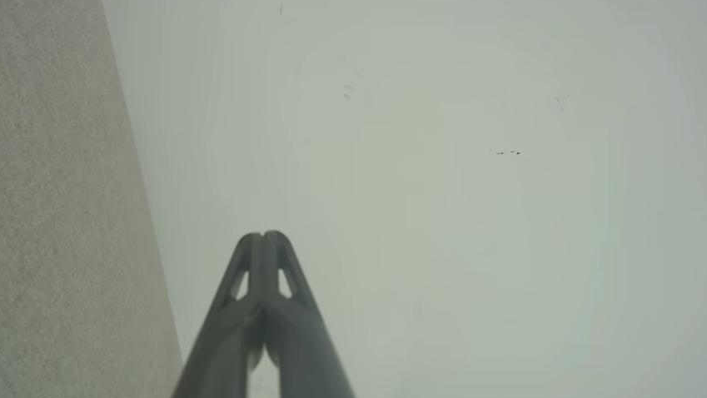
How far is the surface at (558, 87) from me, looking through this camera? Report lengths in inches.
25.4 in.
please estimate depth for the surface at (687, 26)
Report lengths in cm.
62.0 cm.
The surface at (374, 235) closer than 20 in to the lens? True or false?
False.
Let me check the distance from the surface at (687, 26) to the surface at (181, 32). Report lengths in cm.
68.4 cm.
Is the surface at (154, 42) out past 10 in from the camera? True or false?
True.
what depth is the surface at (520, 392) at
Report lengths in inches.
40.1 in.
